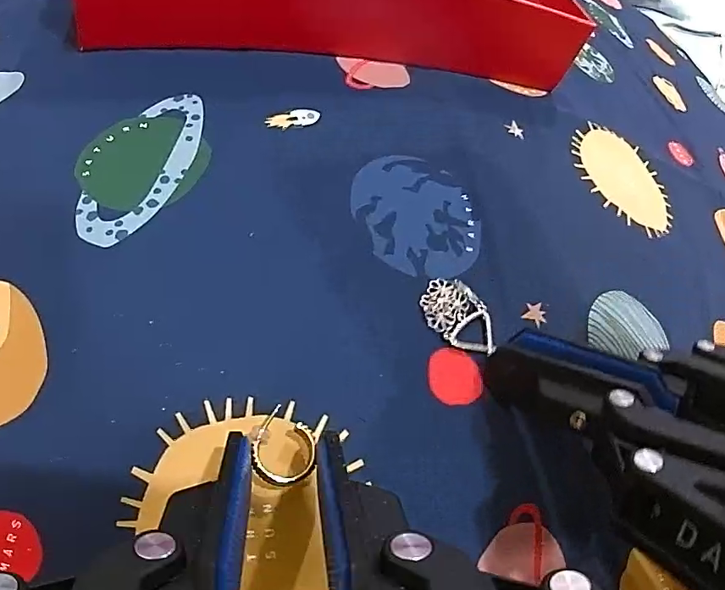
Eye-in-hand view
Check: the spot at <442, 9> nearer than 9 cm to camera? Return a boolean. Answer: False
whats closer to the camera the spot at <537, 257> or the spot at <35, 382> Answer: The spot at <35, 382>
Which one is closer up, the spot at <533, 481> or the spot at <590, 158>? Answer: The spot at <533, 481>
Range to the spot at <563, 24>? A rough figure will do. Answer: 22 cm
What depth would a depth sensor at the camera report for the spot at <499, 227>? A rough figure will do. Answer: 20 cm
